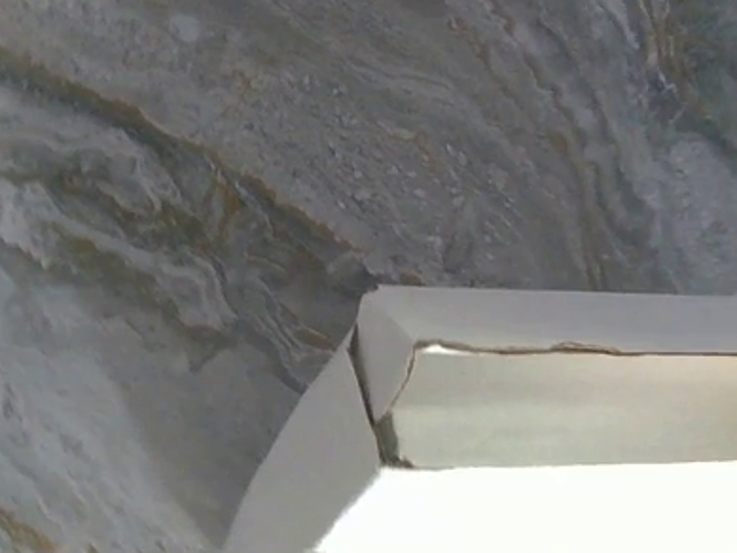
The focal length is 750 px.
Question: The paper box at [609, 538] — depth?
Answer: roughly 0.176 meters

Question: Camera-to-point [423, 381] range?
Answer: roughly 0.123 meters

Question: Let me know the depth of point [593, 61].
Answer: roughly 0.324 meters

